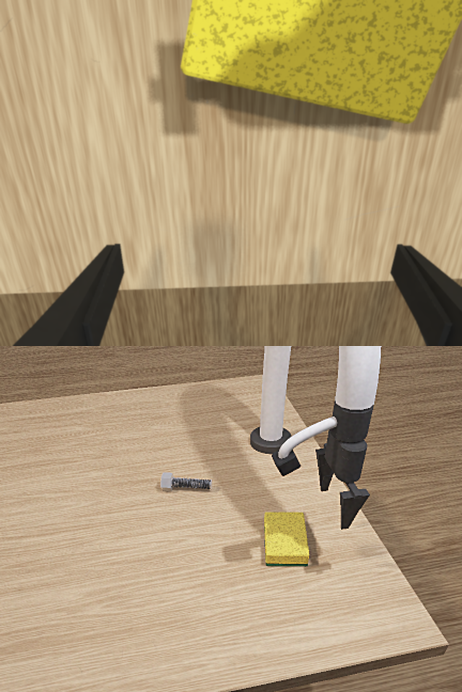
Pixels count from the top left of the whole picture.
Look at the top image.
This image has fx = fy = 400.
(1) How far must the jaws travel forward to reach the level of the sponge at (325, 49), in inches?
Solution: 2.6 in in the pointing direction.
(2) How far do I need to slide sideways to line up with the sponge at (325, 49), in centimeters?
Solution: About 3.0 cm right, I think.
